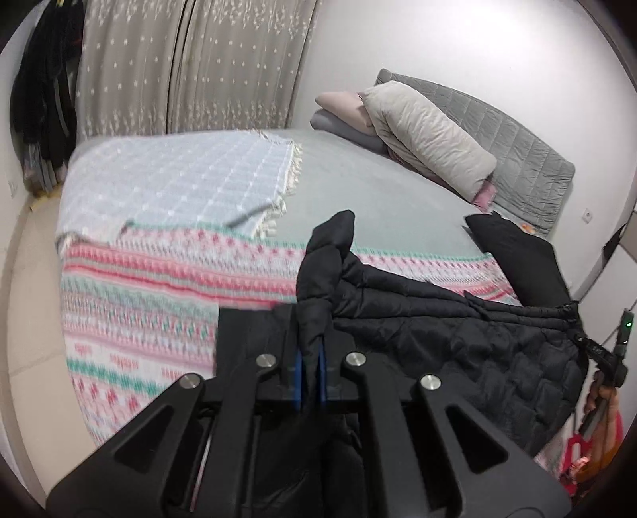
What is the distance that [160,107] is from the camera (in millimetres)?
1258

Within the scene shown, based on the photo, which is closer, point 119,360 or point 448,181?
point 119,360

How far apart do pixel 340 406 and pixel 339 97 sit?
5.710ft

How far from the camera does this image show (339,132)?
4.723 feet

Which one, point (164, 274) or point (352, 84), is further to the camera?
point (352, 84)

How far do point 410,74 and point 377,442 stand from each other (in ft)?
7.36

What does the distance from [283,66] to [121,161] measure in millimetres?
1948

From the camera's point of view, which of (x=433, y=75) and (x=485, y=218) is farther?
(x=433, y=75)

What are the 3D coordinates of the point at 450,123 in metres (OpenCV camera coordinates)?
(0.873, -0.828, 1.183)

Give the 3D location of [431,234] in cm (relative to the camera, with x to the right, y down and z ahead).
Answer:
(36.8, -6.5, 68.0)

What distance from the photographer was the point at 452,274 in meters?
0.53

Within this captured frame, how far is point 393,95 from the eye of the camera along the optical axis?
1144 millimetres

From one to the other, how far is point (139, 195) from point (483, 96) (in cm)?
214.8

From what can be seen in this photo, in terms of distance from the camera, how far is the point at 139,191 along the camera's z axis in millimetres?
488

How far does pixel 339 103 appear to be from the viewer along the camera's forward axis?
1360 mm

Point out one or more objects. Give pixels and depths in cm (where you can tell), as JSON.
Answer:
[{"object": "black quilted jacket", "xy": [458, 339]}, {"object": "pale blue checked throw", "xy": [179, 183], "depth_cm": 56.1}]

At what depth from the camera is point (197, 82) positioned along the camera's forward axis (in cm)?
135.4

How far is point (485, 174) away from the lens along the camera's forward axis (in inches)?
44.00
